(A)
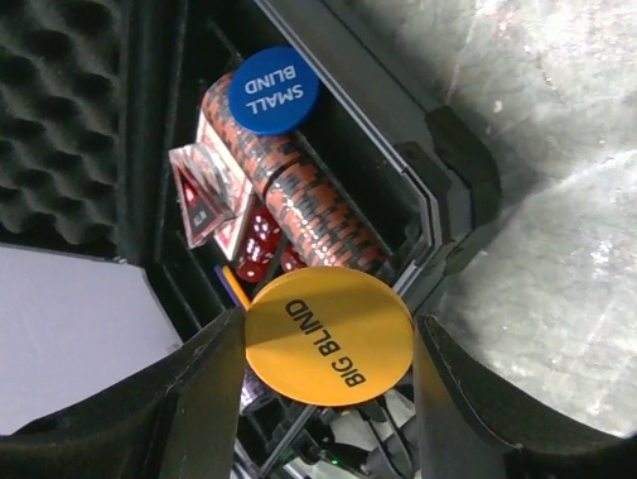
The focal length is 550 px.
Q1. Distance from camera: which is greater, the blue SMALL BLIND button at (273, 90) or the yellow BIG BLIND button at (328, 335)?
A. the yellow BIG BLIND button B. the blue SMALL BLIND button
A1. B.

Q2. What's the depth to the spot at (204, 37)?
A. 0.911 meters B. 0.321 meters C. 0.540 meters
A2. B.

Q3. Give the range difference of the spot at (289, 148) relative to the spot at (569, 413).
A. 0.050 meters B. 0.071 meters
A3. A.

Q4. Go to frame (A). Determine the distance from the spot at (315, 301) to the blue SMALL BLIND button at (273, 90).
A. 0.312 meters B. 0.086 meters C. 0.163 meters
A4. C.

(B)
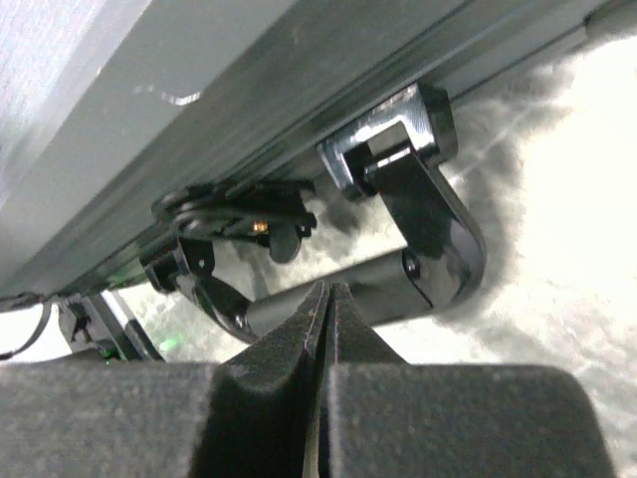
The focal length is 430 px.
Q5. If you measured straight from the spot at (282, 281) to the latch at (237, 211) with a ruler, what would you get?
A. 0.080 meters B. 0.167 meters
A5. A.

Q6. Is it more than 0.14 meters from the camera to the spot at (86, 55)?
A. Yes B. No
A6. B.

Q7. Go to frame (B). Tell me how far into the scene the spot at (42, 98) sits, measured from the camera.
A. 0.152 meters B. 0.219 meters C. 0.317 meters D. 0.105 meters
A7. D.

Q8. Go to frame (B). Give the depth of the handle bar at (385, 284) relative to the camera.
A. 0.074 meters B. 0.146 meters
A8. B.

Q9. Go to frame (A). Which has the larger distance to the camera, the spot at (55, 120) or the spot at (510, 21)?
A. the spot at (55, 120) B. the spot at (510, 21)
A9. A.

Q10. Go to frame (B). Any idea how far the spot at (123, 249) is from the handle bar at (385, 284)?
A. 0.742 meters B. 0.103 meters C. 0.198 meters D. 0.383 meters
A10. B.

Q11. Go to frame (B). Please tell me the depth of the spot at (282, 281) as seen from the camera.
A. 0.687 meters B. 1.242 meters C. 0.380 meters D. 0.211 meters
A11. D.

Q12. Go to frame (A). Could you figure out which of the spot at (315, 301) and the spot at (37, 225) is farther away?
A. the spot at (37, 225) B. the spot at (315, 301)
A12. A.

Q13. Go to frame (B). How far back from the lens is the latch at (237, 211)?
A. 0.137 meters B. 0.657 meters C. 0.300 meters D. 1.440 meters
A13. A.

